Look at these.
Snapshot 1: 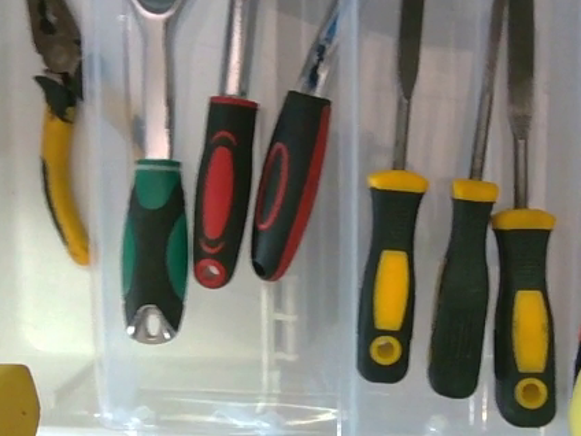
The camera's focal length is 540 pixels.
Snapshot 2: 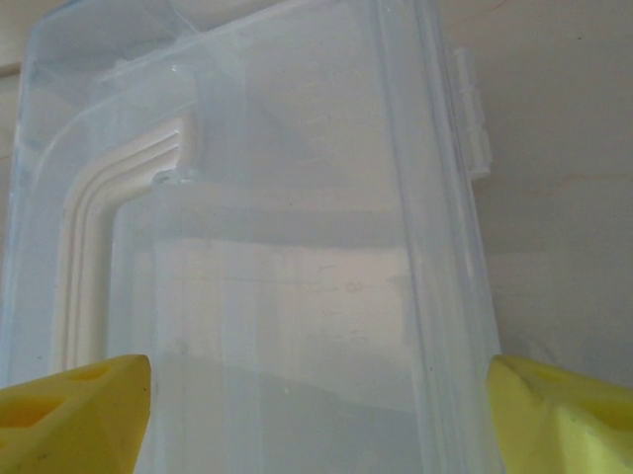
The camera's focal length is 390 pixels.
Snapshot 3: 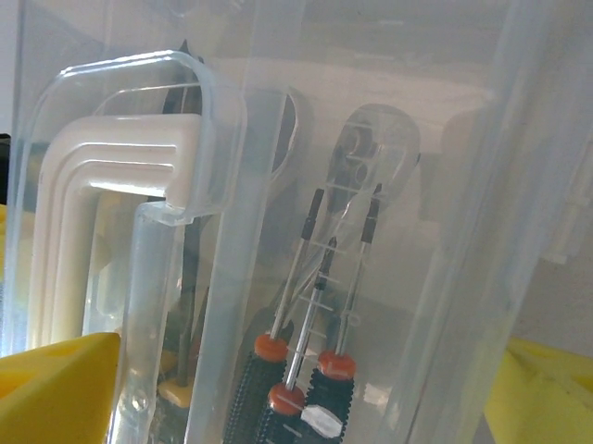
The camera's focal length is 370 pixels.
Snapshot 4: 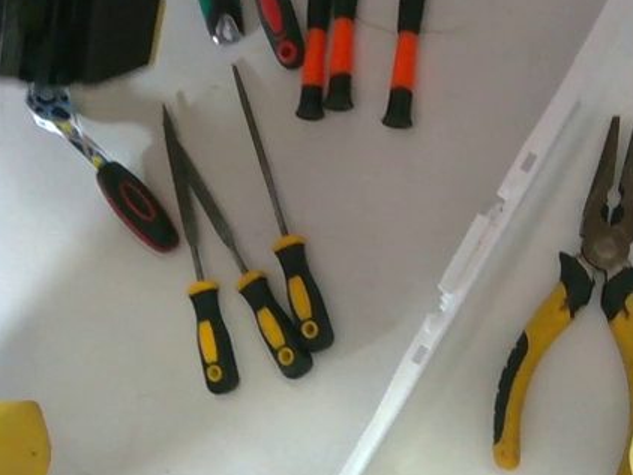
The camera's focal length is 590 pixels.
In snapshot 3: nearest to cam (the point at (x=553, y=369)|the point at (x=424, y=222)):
point at (x=553, y=369)
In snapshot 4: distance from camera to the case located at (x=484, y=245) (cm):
21.1
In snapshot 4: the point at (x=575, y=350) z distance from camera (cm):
25.7
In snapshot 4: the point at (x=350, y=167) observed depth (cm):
31.1
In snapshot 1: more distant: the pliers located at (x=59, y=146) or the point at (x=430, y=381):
pliers located at (x=59, y=146)
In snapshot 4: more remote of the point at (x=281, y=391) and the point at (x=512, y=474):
point at (x=281, y=391)
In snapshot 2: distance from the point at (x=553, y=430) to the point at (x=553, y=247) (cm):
13.2
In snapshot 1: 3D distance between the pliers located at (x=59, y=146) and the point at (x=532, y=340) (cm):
23.3
